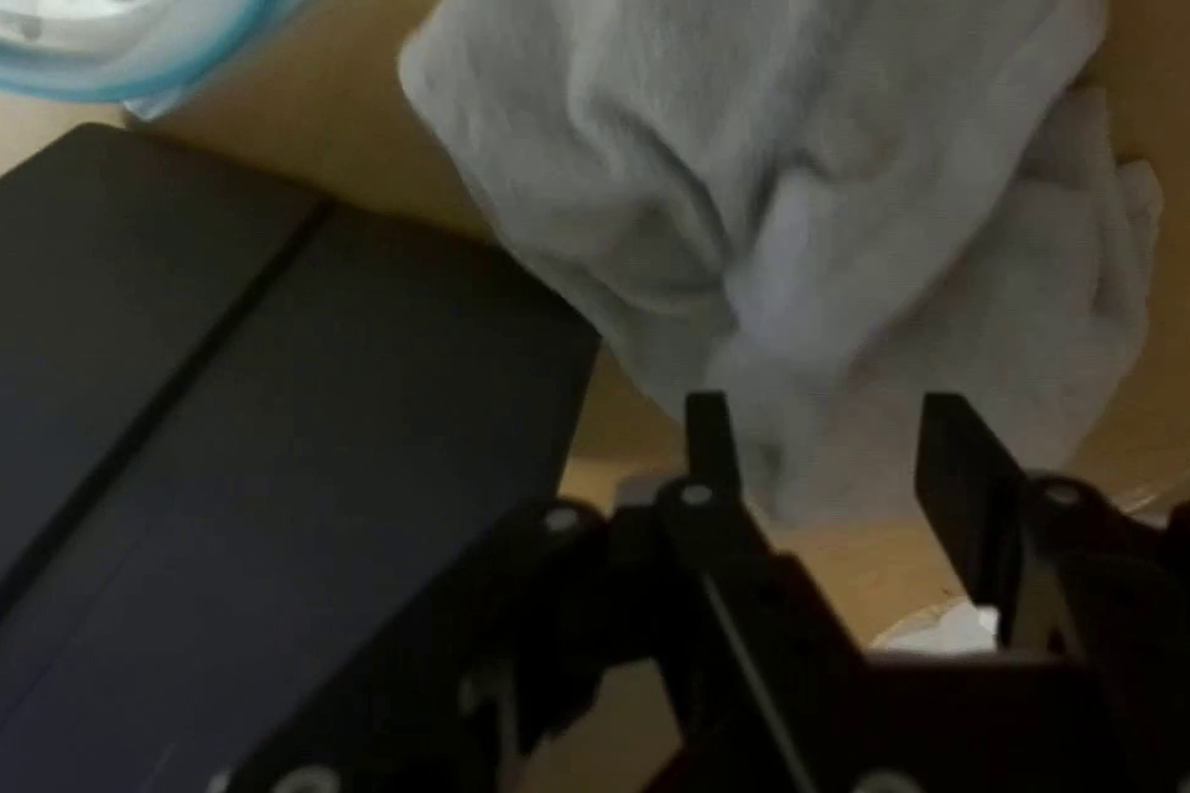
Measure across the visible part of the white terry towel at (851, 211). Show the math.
True span ≈ 18.5 cm
Edges: (484, 211), (1155, 211)
Span in the image = 1155 − 484 = 671 px
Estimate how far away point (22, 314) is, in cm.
23.9
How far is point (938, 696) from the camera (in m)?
0.090
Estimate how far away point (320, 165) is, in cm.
30.2
